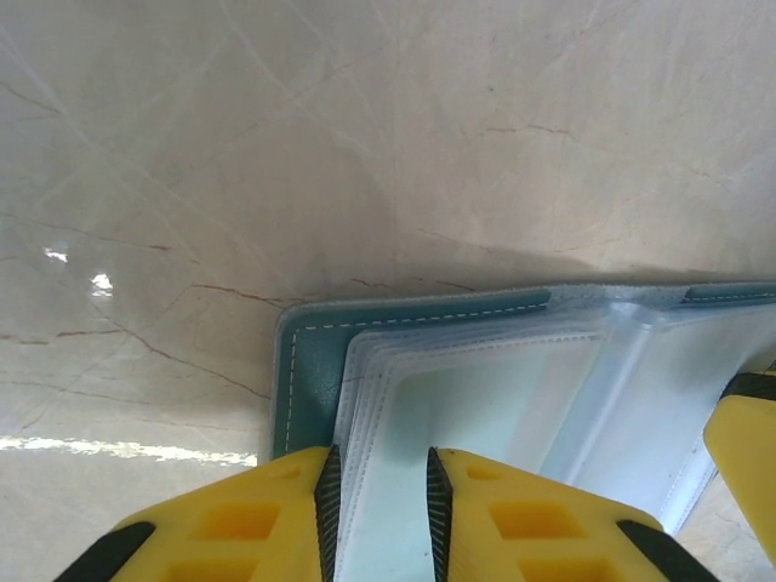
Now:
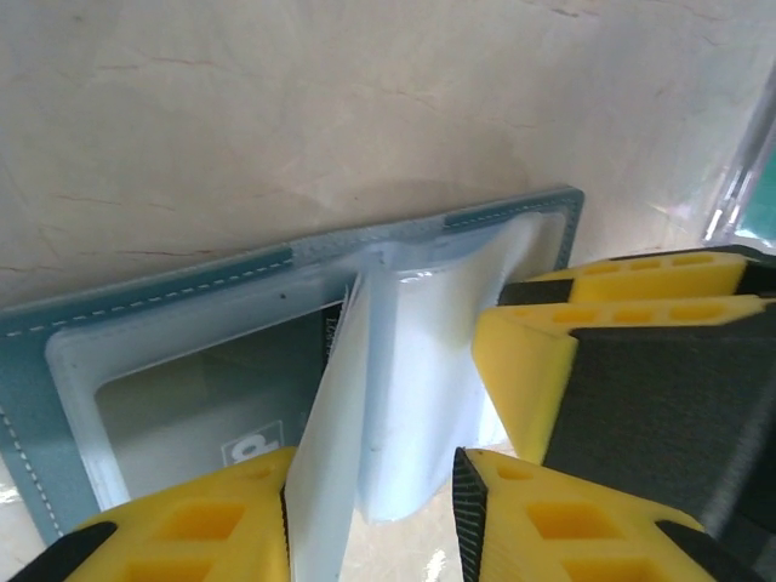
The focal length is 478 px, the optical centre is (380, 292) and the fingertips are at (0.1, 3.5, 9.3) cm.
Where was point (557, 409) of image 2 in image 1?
out of view
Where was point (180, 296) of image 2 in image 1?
[454, 319]
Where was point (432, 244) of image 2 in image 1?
[668, 310]
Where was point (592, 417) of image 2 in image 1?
out of view
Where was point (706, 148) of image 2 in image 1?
out of view
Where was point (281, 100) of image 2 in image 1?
[607, 169]
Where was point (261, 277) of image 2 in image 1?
[518, 314]
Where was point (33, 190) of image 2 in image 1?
[403, 221]
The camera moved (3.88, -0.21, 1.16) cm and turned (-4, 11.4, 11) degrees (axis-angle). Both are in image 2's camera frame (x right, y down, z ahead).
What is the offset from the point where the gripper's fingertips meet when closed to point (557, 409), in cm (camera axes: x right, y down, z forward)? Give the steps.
Match in image 1: out of view, so can't triangulate
Estimated depth ≈ 10.0 cm
Right of the camera = (x − centre x) × depth ÷ focal length = (557 − 380) × 10.0 ÷ 478 = 3.7 cm
Down from the camera = (y − centre y) × depth ÷ focal length = (409 − 292) × 10.0 ÷ 478 = 2.4 cm
From the fingertips = (right, down, depth) − fingertips = (3.7, 2.4, 10.0) − (0.1, 3.5, 9.3) = (3.6, -1.1, 0.7) cm
Between the fingers? maybe
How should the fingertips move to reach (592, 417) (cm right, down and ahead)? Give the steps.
Match in image 1: out of view, so can't triangulate
Estimated depth ≈ 9.6 cm
Right of the camera = (x − centre x) × depth ÷ focal length = (592 − 380) × 9.6 ÷ 478 = 4.3 cm
Down from the camera = (y − centre y) × depth ÷ focal length = (417 − 292) × 9.6 ÷ 478 = 2.5 cm
From the fingertips = (right, down, depth) − fingertips = (4.3, 2.5, 9.6) − (0.1, 3.5, 9.3) = (4.2, -1.0, 0.3) cm
Between the fingers? maybe
